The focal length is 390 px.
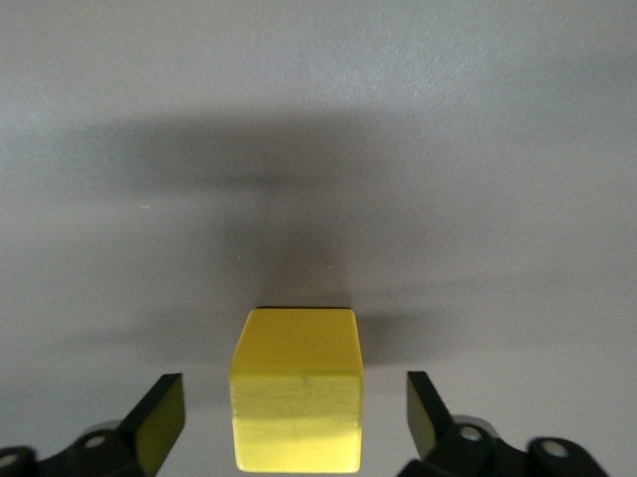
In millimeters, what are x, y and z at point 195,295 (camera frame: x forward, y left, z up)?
(184, 60, -27)

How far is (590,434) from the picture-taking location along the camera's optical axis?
203 mm

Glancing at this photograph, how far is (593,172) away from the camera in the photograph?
162 mm

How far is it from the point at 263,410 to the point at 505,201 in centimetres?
13.2

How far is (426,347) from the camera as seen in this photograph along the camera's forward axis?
190 mm

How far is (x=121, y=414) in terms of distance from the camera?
0.207m

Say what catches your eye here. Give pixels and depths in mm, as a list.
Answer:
- block (297, 401): 141 mm

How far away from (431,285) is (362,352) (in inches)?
1.89

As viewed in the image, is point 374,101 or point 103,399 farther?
point 103,399

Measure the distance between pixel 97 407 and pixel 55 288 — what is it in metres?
0.071

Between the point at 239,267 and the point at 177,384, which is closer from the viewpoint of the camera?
the point at 177,384

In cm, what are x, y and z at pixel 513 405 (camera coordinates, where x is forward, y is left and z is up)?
(19.9, -10.0, -8.7)

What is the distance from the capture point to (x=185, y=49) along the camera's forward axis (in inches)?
5.95

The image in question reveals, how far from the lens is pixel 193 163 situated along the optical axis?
0.165 m

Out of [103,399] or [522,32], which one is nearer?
[522,32]

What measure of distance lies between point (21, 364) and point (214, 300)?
0.363 feet

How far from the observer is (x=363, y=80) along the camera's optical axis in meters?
0.153

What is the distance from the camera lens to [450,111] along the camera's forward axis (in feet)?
0.512
